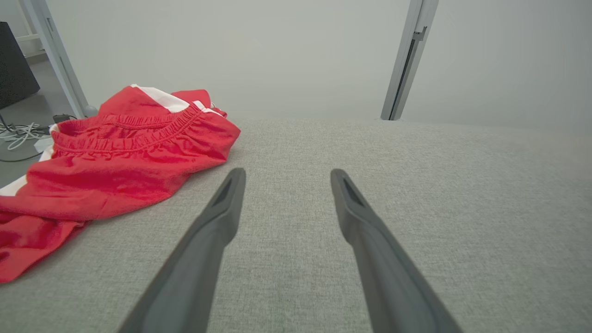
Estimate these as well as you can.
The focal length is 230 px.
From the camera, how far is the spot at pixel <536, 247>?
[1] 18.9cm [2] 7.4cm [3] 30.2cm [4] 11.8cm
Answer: [1]
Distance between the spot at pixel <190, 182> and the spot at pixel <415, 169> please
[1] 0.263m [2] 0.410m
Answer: [1]
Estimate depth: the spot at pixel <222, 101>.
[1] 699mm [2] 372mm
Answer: [1]
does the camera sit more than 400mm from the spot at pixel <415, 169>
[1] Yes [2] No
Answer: [2]
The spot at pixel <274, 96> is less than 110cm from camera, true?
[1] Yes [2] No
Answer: [1]
